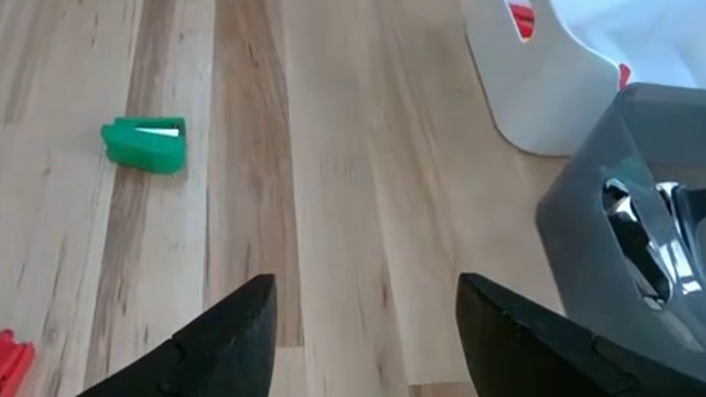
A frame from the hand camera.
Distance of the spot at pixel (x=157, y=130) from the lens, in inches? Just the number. 9.2
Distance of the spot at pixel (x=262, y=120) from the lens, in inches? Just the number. 10.7
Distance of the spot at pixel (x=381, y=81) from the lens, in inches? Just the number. 12.2
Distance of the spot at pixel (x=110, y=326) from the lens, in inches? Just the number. 7.7
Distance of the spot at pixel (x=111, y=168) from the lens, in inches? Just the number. 9.2
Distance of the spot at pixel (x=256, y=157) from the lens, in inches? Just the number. 10.2
